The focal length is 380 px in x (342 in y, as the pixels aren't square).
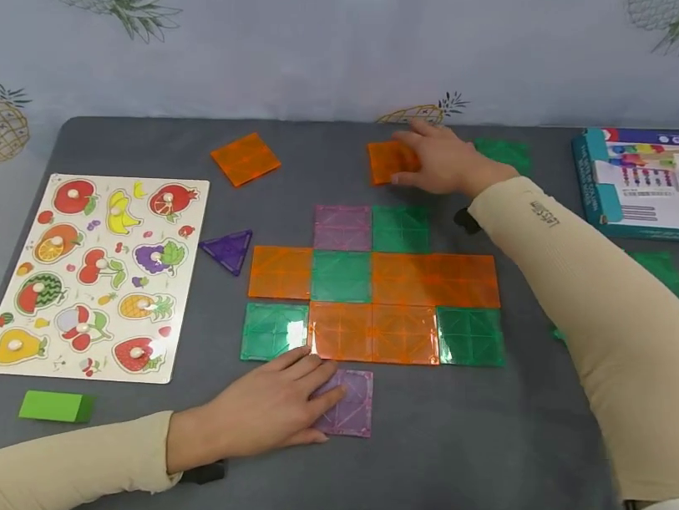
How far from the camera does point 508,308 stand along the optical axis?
47.7 cm

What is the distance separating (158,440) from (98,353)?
18.0 centimetres

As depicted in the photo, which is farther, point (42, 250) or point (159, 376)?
point (42, 250)

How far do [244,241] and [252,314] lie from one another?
11.0 centimetres

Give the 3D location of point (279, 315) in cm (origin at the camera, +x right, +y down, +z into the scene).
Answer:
(-7.1, 8.0, 44.8)

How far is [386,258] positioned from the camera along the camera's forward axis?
49.7 centimetres

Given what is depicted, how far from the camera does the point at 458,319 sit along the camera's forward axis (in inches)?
18.30

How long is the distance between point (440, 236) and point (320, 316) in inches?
7.72

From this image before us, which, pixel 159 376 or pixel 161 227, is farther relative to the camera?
pixel 161 227

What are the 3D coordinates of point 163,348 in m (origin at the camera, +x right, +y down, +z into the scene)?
(-0.204, 0.120, 0.424)

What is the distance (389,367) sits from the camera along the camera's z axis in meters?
0.435

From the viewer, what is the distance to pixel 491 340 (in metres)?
0.458

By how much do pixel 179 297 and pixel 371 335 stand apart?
23.7 centimetres

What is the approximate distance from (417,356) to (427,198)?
0.241m

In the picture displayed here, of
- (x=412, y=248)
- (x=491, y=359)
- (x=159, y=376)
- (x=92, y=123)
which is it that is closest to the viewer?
(x=159, y=376)

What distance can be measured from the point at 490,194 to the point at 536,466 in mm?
314

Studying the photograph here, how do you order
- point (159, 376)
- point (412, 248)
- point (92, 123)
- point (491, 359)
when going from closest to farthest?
1. point (159, 376)
2. point (491, 359)
3. point (412, 248)
4. point (92, 123)

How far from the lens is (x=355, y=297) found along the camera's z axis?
1.523 ft

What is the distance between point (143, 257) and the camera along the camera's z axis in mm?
470

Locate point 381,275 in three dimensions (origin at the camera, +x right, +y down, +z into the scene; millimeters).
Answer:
(52, 29, 483)

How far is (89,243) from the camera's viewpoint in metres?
0.473

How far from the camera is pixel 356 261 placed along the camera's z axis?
19.31 inches

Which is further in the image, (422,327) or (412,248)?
(412,248)
